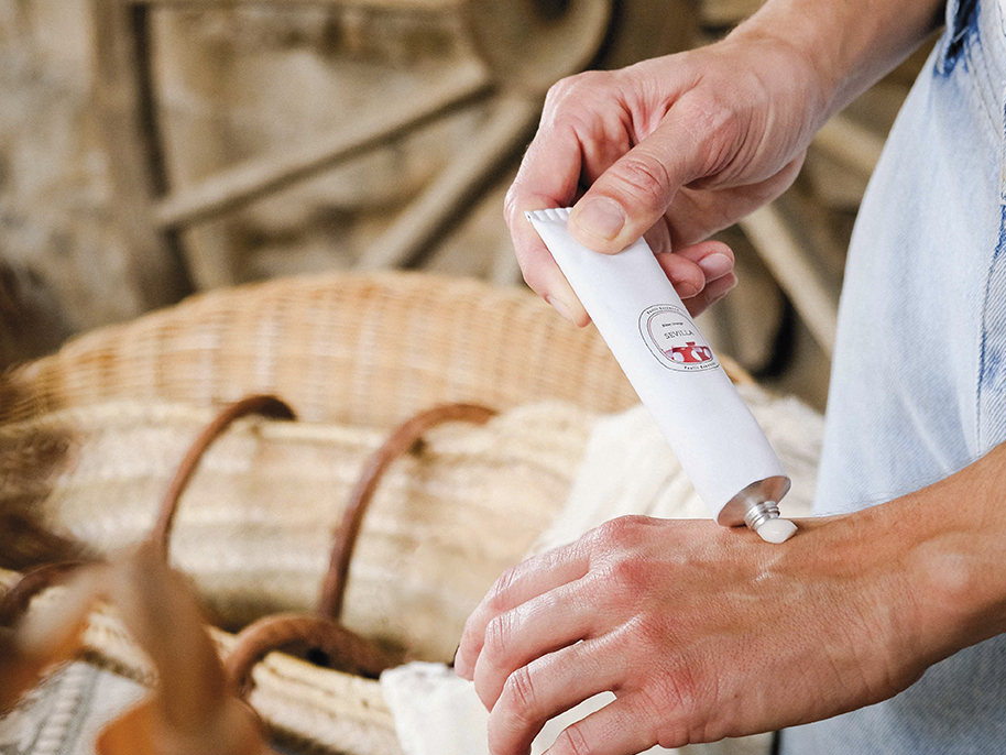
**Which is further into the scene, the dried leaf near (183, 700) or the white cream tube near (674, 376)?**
The white cream tube.

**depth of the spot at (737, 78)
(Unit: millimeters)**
About 604 millimeters.

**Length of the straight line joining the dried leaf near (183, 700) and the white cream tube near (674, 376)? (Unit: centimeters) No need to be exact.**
About 19 centimeters.

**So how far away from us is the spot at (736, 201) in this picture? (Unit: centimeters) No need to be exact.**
About 65 centimeters.

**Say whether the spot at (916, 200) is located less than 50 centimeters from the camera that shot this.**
No.

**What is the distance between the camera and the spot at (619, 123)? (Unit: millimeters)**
About 598 millimeters.

